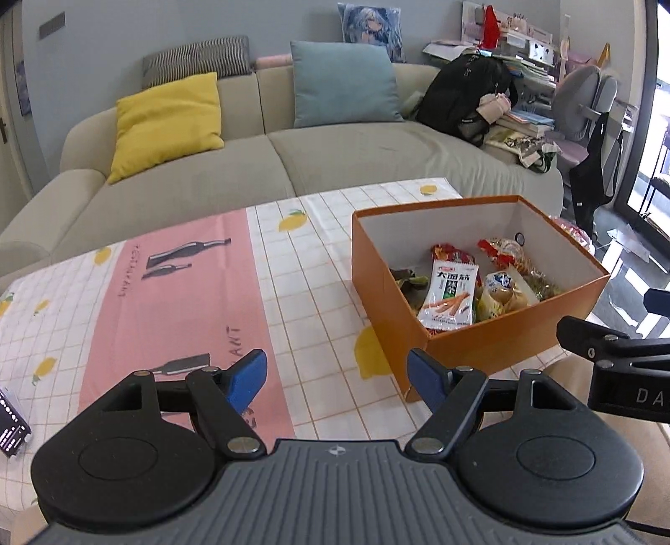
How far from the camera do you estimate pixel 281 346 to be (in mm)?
379

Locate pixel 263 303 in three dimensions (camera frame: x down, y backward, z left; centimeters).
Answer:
(3.3, -43.4, 10.4)

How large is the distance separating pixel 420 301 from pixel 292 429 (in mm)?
218

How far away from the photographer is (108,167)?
1.004 metres

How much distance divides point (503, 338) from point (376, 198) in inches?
18.20

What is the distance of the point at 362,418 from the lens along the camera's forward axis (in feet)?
0.998

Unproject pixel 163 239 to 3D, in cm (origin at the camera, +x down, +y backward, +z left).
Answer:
(-8.5, -57.8, 36.2)

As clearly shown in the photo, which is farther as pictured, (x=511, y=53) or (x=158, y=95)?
(x=511, y=53)

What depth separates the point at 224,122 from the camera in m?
1.098

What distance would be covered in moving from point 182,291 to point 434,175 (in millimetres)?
699

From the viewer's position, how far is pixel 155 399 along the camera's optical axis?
0.072 meters

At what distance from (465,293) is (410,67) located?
137.7cm

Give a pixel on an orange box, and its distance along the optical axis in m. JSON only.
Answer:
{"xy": [494, 348], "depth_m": 0.283}

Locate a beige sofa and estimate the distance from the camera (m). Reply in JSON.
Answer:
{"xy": [235, 168], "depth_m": 0.823}

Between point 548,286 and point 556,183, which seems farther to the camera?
point 556,183

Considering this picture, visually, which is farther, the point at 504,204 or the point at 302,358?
the point at 504,204

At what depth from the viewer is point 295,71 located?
1048 mm

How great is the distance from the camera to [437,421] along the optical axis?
0.226 feet

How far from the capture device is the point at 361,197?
0.671 metres
